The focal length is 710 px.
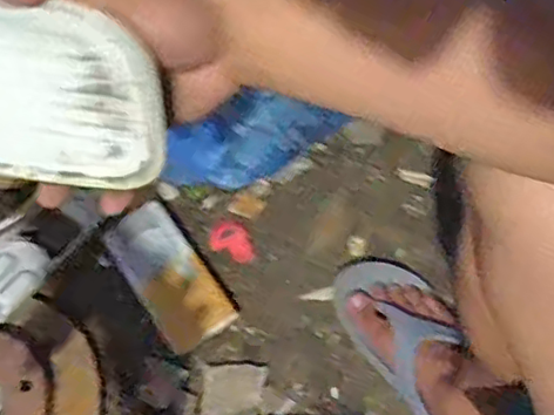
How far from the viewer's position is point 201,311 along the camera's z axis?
0.812 metres

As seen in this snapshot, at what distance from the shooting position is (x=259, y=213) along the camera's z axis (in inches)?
33.72

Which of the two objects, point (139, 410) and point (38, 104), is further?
point (139, 410)

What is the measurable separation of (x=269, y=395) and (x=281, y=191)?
0.789 ft

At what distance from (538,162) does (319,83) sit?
4.44 inches

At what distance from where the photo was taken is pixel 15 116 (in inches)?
13.91

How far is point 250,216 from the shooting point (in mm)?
857

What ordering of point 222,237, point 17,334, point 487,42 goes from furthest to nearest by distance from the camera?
1. point 222,237
2. point 17,334
3. point 487,42

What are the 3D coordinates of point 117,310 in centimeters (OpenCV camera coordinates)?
(-18.4, 11.9, 81.0)

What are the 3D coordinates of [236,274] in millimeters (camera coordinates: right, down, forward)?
(-48, 81, 841)

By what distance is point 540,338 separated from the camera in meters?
0.434

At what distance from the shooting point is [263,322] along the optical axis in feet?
2.703

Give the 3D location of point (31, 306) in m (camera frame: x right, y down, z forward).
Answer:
(-0.281, 0.113, 0.795)

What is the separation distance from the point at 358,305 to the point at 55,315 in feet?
1.123

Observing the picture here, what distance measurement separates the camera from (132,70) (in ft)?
1.012

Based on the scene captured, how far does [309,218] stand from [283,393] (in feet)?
0.686

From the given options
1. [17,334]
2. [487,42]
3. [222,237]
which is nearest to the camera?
[487,42]

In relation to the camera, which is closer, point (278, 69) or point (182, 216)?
point (278, 69)

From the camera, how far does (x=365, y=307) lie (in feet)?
2.579

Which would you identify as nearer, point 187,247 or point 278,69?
point 278,69

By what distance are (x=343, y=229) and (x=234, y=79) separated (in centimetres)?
52.9

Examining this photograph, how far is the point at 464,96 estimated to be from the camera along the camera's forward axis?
333 mm
